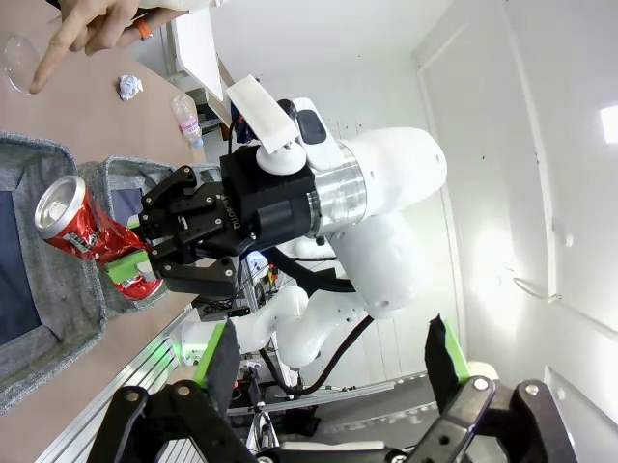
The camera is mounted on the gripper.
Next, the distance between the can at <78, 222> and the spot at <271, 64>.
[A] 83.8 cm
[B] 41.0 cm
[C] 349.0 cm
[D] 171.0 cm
[C] 349.0 cm
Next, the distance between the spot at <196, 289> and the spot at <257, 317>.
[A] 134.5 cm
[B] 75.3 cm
[B] 75.3 cm
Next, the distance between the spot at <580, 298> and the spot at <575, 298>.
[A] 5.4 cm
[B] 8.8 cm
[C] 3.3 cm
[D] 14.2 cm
[A] 5.4 cm
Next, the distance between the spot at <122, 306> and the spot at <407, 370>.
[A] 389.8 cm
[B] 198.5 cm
[A] 389.8 cm
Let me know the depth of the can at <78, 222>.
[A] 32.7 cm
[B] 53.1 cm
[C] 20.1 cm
[C] 20.1 cm
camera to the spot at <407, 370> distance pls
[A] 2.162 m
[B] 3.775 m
[B] 3.775 m
